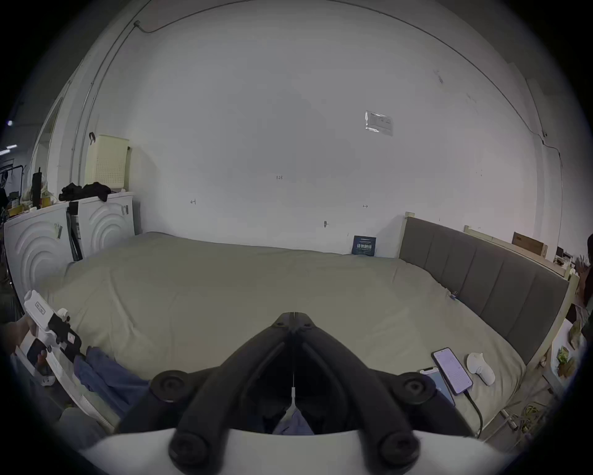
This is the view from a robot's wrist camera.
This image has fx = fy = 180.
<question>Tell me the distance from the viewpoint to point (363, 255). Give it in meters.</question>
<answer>1.173 m</answer>
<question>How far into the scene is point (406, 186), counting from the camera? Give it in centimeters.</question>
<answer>112.1 cm</answer>
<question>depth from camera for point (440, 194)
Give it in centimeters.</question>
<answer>112.6 cm</answer>
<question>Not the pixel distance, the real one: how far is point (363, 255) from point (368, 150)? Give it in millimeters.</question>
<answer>739 mm</answer>
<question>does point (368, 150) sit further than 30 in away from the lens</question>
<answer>Yes</answer>
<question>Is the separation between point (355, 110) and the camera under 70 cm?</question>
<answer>No</answer>
